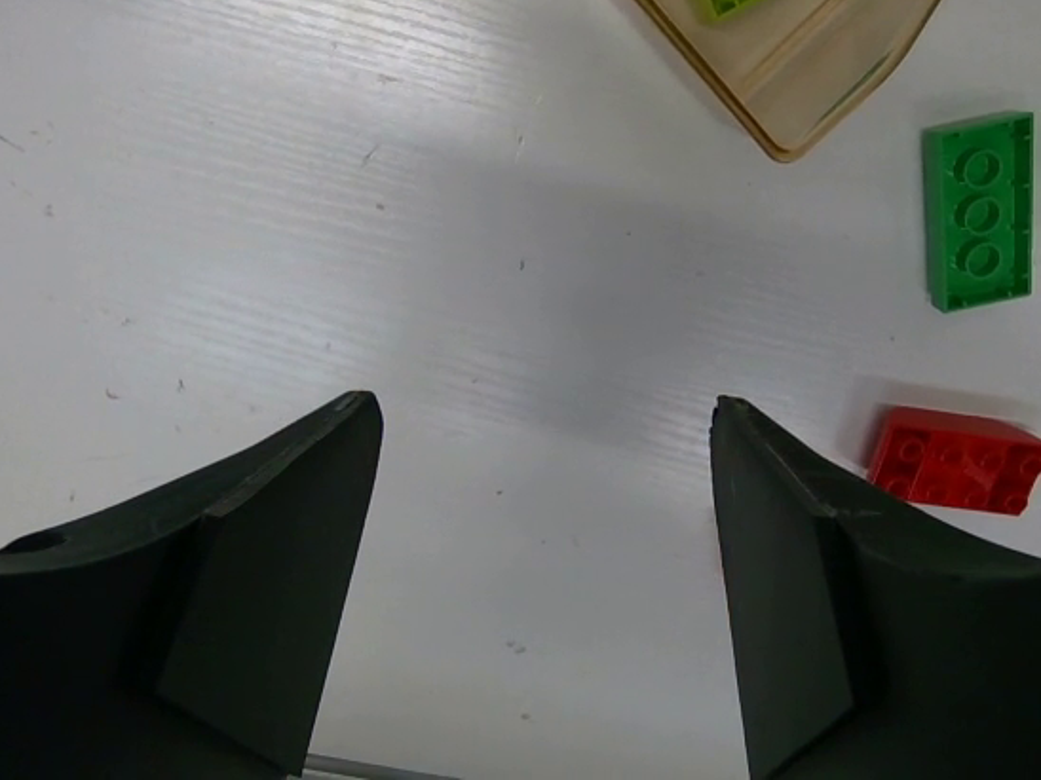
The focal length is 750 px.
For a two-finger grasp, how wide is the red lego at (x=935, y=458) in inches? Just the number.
1.3
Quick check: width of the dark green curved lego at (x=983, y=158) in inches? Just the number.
1.4
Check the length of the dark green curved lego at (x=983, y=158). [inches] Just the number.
2.6
